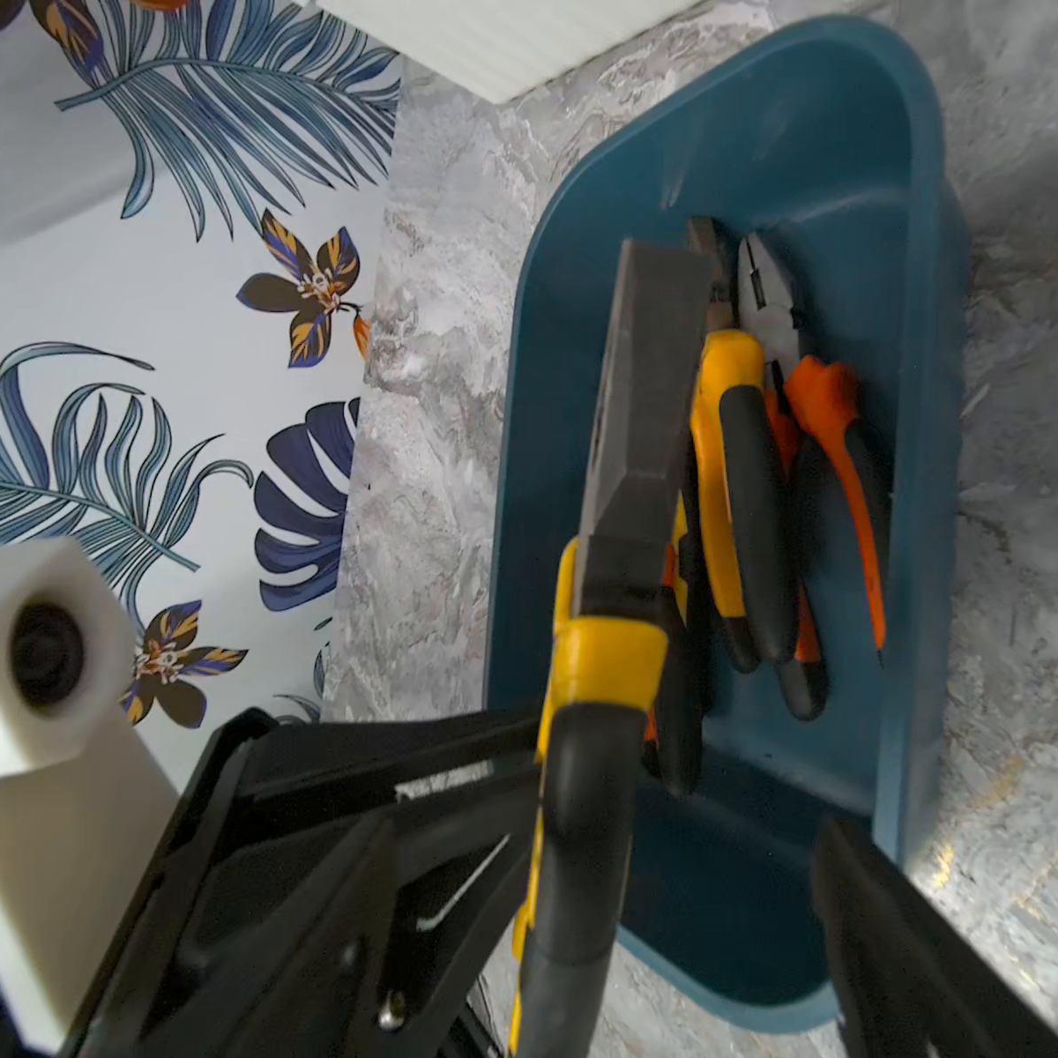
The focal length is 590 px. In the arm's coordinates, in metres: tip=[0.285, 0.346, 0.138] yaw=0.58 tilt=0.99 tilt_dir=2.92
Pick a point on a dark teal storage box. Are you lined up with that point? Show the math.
Dark teal storage box: pixel (798, 145)
Spot straight below the gripper: (615, 855)
Gap right in the picture ≈ -0.008 m, after correcting for the viewing angle (in raw pixels, the point is right of the landing spot)
Gap up in the picture ≈ 0.179 m
Picture right, in the arm's axes = (cos(yaw), sin(yaw)) = (cos(0.58), sin(0.58)) = (0.836, 0.548)
Picture up, in the arm's axes = (-sin(yaw), cos(yaw)) = (-0.548, 0.836)
Move = gap right × picture right + gap up × picture up = -0.008 × (0.836, 0.548) + 0.179 × (-0.548, 0.836) = (-0.105, 0.145) m
Target = tip + move = (0.285, 0.346) + (-0.105, 0.145) = (0.180, 0.491) m
Length of the move = √((-0.105)² + 0.145²) = 0.179 m
Lined up (within 0.02 m)? 0.179 ≥ 0.02, so no
